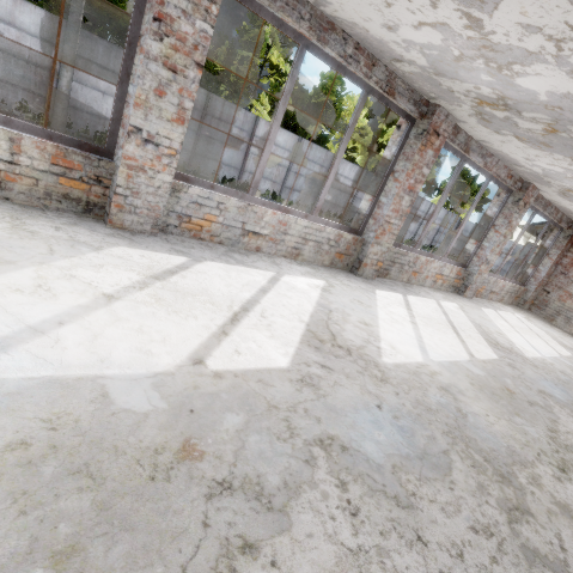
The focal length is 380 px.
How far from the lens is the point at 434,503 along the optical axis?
2.32m

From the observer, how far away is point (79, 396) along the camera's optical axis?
208 cm

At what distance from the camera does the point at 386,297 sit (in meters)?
6.87

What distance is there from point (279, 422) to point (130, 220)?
3.35 metres

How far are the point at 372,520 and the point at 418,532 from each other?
291 mm

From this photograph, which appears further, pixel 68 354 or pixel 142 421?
pixel 68 354

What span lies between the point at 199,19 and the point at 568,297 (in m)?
13.8

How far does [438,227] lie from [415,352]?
32.1 meters

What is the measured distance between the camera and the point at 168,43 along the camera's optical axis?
4.15 meters

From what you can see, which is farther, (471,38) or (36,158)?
(36,158)

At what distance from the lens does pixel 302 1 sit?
4846 millimetres

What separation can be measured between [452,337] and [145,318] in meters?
4.93

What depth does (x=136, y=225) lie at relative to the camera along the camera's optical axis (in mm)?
4813

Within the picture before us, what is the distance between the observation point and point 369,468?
2396 mm

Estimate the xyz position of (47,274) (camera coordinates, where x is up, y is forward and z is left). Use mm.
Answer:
(77, 3135, 1888)

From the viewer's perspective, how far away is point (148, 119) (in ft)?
14.3

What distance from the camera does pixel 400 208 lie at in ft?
23.7

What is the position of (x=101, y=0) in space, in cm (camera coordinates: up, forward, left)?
(1297, 1902, 842)

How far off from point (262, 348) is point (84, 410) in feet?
5.23

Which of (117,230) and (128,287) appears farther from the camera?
(117,230)

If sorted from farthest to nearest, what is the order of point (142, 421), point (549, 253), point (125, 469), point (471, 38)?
point (549, 253), point (471, 38), point (142, 421), point (125, 469)

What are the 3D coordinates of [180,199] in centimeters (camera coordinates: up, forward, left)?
(111, 516, 137)

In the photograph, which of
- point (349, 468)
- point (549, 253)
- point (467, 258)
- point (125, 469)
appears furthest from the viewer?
point (549, 253)
